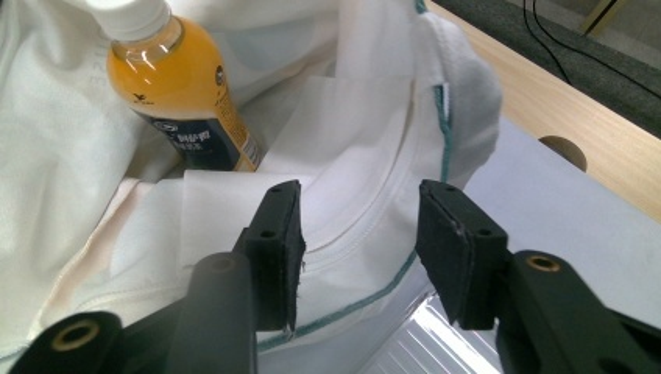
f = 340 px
camera range to the spot at pixel (x=63, y=35) (millimetres): 212
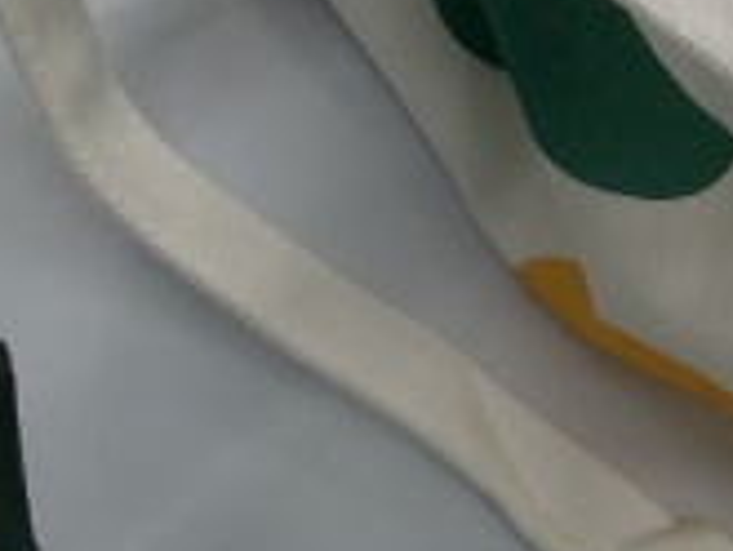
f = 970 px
camera range to the spot at pixel (x=139, y=157) (millimetres): 183
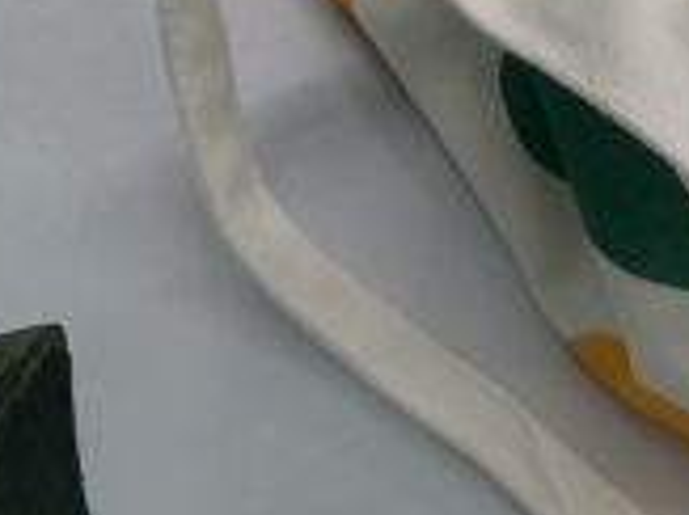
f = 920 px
camera range to the spot at pixel (x=648, y=263) (millimetres): 190
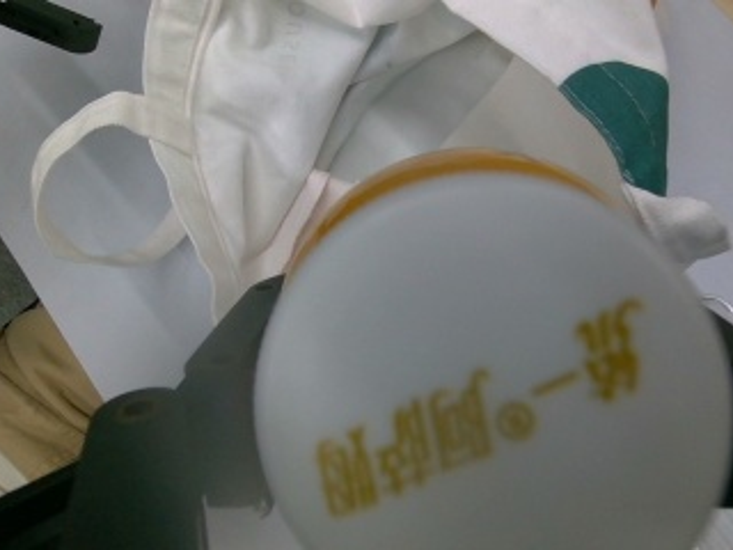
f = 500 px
camera range to the spot at pixel (x=402, y=58) (millimetres): 304
